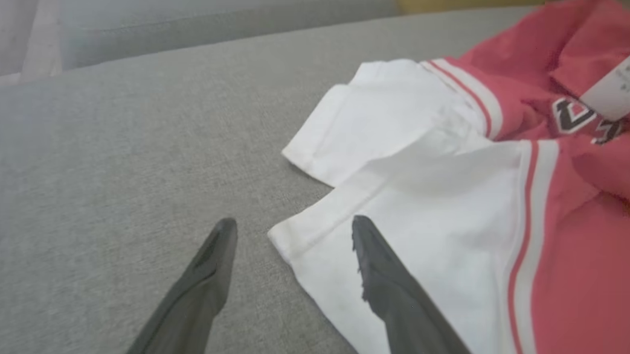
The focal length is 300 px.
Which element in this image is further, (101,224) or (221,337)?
(101,224)

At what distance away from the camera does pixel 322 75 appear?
0.245 metres

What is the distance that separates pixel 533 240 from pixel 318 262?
0.099m

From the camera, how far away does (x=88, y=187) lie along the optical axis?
154 mm

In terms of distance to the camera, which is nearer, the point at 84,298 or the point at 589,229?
the point at 84,298

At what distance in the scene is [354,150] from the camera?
17.4 cm

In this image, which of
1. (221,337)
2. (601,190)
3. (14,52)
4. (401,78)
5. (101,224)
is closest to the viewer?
(221,337)

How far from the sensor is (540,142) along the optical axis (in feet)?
0.491

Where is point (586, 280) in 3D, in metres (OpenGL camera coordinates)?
(0.128, -0.049, -0.139)

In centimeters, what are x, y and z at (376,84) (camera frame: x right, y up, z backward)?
(4.3, 6.5, -21.7)

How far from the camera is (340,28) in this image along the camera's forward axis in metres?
0.322

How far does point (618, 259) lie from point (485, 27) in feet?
0.956

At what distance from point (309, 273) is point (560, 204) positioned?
0.126m

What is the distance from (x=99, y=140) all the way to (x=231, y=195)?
0.099m

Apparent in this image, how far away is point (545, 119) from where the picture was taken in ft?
0.647

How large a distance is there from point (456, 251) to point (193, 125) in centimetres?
16.9

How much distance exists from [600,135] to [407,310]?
0.207 meters

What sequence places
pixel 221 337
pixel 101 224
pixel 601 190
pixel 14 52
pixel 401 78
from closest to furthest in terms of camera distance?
1. pixel 221 337
2. pixel 101 224
3. pixel 601 190
4. pixel 401 78
5. pixel 14 52

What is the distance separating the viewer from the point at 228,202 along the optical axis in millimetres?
155

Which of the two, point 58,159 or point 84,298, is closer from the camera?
point 84,298

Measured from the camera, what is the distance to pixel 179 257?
0.133 m

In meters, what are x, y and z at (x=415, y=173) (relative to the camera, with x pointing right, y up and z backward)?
(0.049, 0.002, -0.149)

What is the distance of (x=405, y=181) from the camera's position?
151 millimetres
